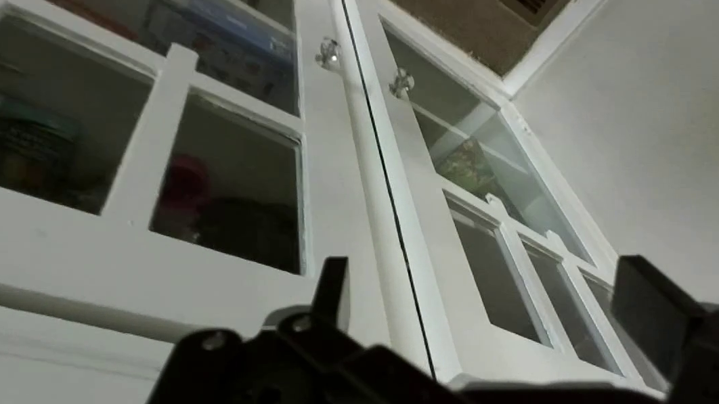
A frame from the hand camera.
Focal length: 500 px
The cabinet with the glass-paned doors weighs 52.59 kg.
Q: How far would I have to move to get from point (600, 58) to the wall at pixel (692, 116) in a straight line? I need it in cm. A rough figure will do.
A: 27
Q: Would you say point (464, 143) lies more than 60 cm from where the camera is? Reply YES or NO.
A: YES
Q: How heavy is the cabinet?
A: 52.59 kg
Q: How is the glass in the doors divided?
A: Frame bars split it into several separate panes.
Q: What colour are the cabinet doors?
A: White
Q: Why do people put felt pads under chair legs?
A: The pads keep the legs from scratching the floor and make the chairs quieter to move.
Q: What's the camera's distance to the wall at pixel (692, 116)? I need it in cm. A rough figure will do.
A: 80
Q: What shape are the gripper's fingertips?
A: Blocky, with flat sides
